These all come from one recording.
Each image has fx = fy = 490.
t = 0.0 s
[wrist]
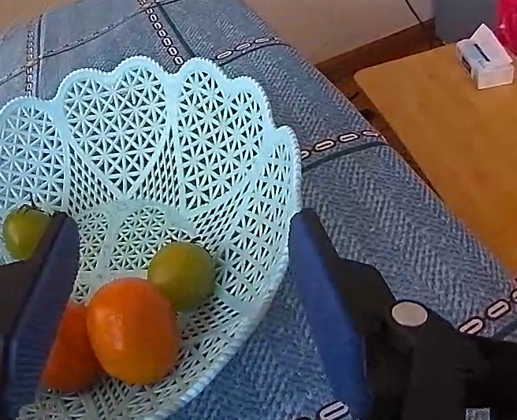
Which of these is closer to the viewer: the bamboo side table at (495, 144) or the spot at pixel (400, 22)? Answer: The bamboo side table at (495, 144).
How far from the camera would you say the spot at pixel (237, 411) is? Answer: 179 mm.
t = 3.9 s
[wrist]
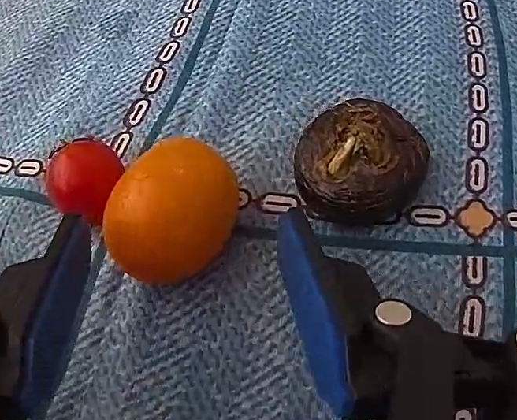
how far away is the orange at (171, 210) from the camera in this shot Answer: 128 mm.
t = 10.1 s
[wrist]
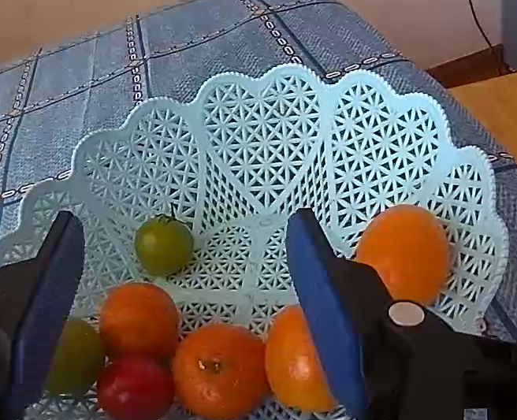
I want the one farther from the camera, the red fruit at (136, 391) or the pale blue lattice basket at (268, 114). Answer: The pale blue lattice basket.
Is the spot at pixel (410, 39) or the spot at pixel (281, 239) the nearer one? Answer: The spot at pixel (281, 239).
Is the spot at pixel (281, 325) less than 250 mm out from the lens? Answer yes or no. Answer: Yes.
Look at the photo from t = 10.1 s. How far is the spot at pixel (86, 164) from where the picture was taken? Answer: 251 mm.
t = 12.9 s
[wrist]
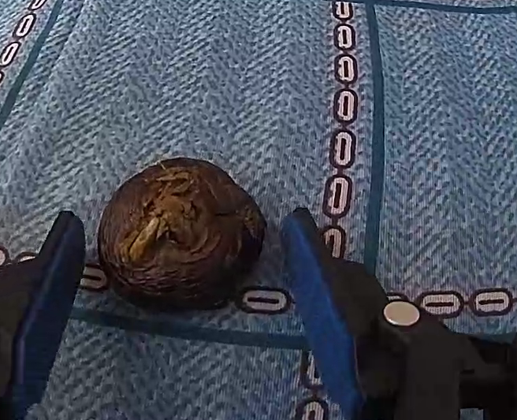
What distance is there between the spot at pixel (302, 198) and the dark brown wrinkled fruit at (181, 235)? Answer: 43 mm.
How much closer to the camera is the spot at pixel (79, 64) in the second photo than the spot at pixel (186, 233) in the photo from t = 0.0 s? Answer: 44 mm.
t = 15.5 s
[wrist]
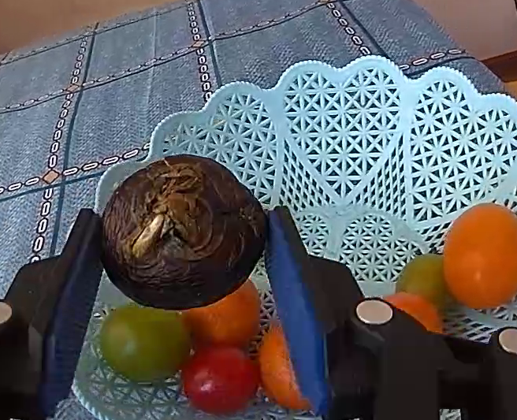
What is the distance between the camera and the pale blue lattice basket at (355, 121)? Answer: 263 mm.
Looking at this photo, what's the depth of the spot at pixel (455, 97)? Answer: 226 mm.
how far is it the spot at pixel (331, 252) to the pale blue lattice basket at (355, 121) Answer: 74 mm.
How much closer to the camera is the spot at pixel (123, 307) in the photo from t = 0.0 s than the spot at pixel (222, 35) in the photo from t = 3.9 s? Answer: 27 mm.
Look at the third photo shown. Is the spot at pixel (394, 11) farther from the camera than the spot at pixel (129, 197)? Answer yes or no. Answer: Yes.
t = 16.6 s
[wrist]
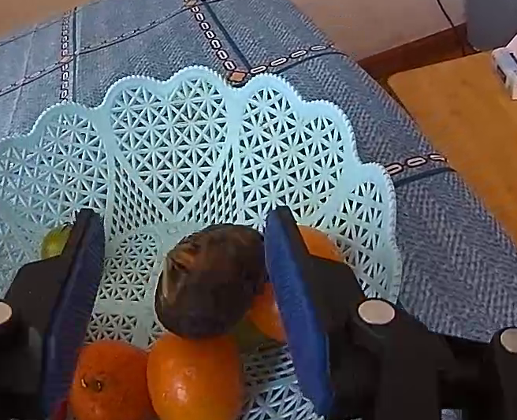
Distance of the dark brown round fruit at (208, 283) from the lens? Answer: 140 mm.
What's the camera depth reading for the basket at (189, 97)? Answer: 244 mm.
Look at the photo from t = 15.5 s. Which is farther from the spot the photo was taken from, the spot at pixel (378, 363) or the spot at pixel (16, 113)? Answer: The spot at pixel (16, 113).
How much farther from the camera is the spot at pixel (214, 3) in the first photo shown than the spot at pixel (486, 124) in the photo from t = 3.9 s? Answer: 256 mm.
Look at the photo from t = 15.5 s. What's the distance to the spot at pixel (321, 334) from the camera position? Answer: 83 mm.
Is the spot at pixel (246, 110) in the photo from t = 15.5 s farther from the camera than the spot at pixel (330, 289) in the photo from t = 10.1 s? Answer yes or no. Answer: Yes.
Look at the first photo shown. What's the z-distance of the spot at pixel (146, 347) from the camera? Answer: 166 mm.
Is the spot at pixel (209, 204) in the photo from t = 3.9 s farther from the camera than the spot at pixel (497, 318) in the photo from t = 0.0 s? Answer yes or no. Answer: No.
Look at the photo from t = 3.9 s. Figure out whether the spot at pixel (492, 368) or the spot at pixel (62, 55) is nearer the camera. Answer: The spot at pixel (492, 368).
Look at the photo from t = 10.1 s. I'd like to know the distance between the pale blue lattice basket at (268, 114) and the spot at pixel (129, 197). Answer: 89 mm.
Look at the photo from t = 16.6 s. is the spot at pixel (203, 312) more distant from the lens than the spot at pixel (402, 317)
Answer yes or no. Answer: Yes.
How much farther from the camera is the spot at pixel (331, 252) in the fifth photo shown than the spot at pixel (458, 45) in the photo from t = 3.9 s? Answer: 66 mm.
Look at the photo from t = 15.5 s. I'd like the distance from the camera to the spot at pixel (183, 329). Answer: 181 mm.
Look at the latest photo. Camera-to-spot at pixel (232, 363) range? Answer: 155 mm.
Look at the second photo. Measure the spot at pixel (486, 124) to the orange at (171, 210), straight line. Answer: 112 mm.
